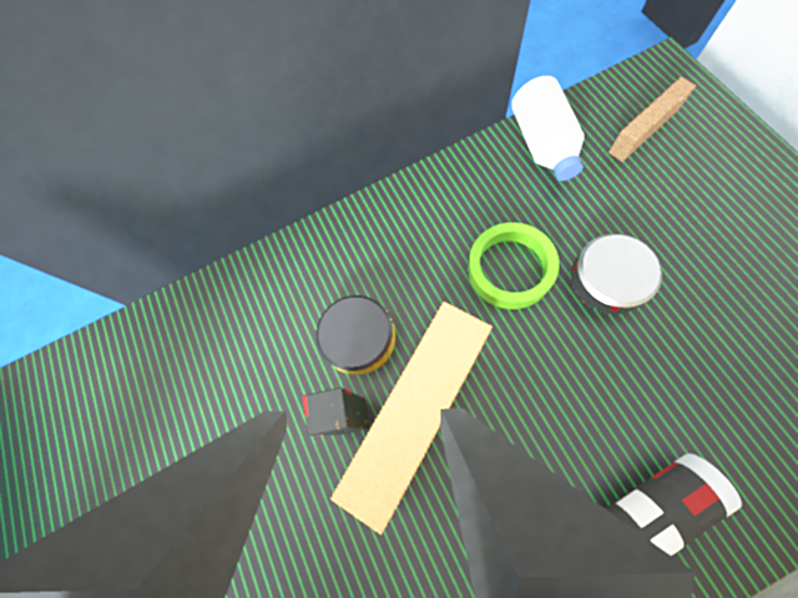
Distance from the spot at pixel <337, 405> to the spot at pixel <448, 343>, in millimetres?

107 millimetres

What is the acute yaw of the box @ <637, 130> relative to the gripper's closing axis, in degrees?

41°

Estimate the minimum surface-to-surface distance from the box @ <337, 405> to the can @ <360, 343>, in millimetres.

26 millimetres

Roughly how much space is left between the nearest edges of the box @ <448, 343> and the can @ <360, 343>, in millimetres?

37 millimetres

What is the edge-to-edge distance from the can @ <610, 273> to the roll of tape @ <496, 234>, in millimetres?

18 millimetres

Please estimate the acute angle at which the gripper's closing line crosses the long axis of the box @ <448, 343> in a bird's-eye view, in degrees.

58°

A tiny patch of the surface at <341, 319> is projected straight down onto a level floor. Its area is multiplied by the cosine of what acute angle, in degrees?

0°

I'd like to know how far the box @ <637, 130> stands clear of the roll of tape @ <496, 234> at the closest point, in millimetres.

158 millimetres

